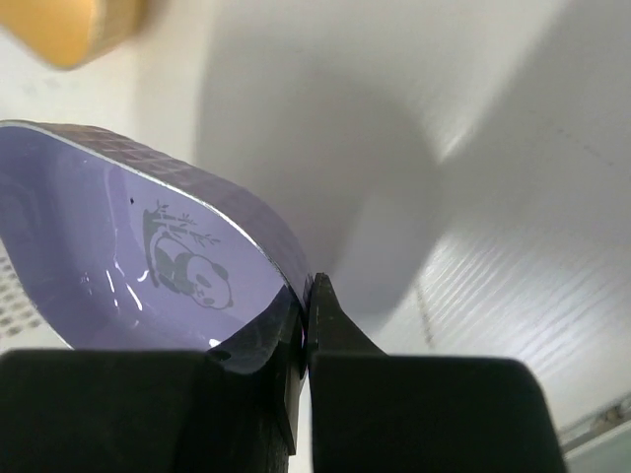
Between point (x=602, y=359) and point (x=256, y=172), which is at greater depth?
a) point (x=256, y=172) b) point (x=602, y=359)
a
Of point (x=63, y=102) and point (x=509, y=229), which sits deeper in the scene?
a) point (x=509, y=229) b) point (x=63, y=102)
b
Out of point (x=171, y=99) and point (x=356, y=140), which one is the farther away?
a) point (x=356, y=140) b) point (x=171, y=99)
b
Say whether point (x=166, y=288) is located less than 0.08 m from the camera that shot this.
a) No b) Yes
a
